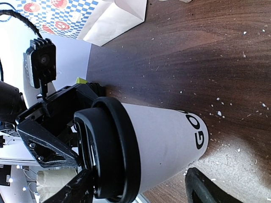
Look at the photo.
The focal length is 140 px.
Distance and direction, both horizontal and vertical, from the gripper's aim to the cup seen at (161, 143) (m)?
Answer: Right by 0.013 m and up by 0.027 m.
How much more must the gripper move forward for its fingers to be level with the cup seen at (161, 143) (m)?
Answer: 0.007 m.
